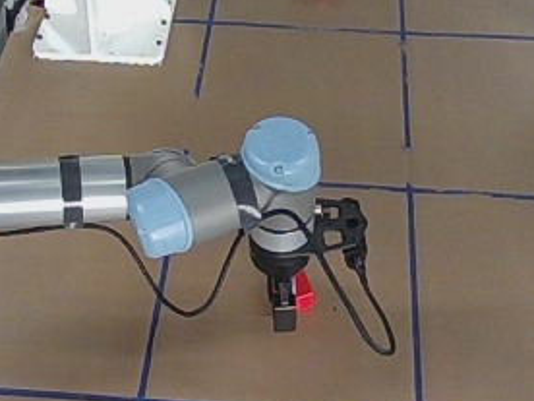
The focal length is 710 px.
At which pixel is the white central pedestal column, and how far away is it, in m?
(101, 4), 1.374 m
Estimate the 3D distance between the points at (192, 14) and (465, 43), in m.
0.567
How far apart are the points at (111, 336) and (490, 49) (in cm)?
92.8
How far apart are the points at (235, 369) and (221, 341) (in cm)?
4.7
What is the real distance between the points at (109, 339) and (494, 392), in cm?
57.3
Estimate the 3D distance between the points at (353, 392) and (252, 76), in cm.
65.5
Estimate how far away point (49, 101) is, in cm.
135.6
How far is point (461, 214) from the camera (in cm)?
121.6
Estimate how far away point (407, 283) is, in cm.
113.3
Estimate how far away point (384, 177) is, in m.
1.258
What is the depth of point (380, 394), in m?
1.032
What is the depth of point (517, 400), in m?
1.030
